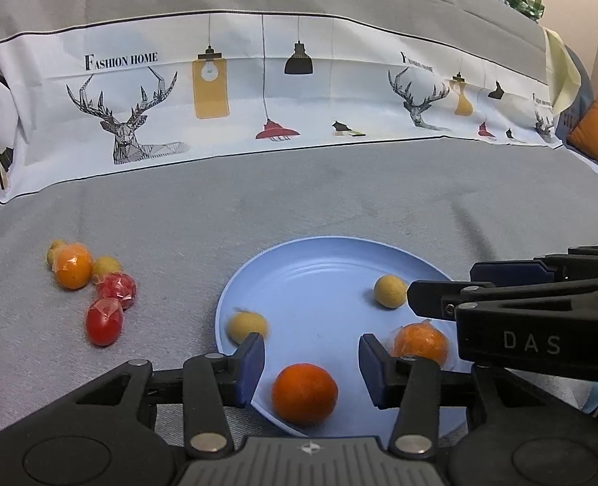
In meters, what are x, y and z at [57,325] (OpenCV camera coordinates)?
(-0.192, 0.062, 0.222)

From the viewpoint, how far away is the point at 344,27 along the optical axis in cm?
59.3

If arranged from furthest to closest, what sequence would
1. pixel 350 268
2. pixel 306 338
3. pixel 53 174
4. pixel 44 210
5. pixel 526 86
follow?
1. pixel 526 86
2. pixel 53 174
3. pixel 44 210
4. pixel 350 268
5. pixel 306 338

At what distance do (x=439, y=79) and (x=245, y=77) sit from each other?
466 mm

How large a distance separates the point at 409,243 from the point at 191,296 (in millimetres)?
231

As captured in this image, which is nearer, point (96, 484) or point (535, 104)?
point (96, 484)

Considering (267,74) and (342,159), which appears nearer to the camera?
(342,159)

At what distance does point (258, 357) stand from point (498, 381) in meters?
0.087

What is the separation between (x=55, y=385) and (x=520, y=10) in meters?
1.426

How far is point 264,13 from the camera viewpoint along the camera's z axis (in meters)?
0.534

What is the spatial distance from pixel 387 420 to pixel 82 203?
39.5 centimetres

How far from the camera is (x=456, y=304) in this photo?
14.8cm

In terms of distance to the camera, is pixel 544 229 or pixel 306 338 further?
pixel 544 229

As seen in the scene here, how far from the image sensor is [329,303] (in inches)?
10.90

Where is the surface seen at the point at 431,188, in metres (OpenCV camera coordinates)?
(0.193, -0.081, 0.484)

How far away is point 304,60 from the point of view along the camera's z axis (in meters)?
0.598

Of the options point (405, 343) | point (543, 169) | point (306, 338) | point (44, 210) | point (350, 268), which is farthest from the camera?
point (543, 169)

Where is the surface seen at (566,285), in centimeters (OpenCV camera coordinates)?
(10.1, 1.5, 10.2)

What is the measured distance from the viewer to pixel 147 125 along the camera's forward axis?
1.713 ft

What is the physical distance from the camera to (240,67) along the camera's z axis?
0.563m

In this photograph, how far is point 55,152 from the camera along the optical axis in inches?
17.66

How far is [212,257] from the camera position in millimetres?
317

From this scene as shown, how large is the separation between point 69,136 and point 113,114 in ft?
0.269
